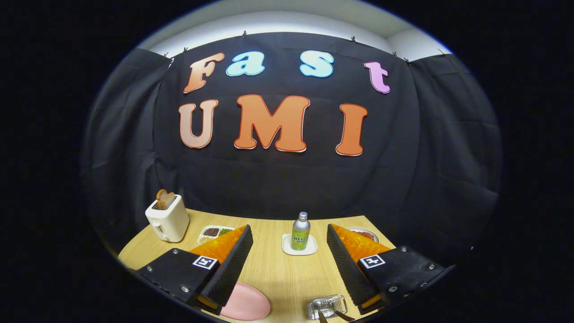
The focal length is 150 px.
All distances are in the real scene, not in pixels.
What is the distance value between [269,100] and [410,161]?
0.967 metres

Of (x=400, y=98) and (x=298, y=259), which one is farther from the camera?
(x=400, y=98)

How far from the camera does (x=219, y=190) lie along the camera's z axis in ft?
2.598

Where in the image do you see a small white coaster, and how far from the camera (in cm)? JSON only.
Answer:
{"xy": [300, 252], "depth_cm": 47.7}

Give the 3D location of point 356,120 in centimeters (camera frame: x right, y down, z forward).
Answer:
(35.0, -28.4, 68.8)

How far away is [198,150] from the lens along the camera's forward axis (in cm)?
72.3

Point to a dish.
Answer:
(364, 234)

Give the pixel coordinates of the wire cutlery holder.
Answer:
(326, 306)

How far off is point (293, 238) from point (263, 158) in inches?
18.13

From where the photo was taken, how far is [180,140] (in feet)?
2.314

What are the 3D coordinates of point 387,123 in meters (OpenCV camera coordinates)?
(0.569, -0.296, 0.689)

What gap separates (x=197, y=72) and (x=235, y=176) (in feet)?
2.625

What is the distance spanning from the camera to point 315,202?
811 mm

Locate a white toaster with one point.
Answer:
(167, 219)

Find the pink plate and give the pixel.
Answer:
(245, 305)

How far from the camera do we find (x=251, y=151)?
727 millimetres

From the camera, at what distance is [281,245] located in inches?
20.61

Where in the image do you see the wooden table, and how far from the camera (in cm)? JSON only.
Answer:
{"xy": [269, 269], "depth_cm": 38.4}

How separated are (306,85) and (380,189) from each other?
81.4cm

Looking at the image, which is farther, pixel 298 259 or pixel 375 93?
pixel 375 93

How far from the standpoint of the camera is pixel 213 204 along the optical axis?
0.820m

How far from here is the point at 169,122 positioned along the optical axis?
2.182 ft

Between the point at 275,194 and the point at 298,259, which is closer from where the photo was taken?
the point at 298,259
